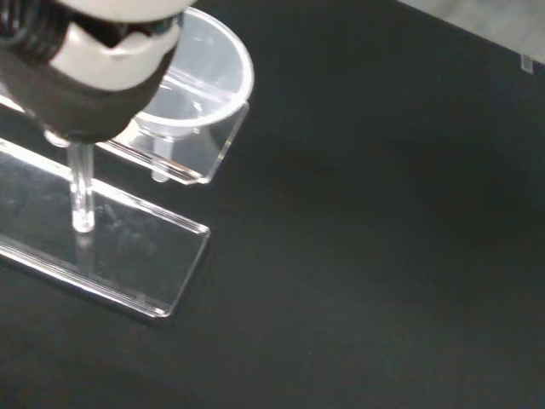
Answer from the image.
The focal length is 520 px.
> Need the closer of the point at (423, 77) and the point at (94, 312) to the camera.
the point at (94, 312)
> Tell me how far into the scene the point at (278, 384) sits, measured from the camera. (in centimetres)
41.9 cm
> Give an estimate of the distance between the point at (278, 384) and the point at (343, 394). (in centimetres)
5.5 cm
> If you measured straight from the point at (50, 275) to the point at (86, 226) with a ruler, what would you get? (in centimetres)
4.9 cm
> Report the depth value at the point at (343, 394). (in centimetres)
43.0 cm
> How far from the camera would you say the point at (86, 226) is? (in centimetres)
44.2 cm
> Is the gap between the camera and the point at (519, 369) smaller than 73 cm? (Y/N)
Y
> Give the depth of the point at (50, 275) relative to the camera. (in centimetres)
41.9 cm
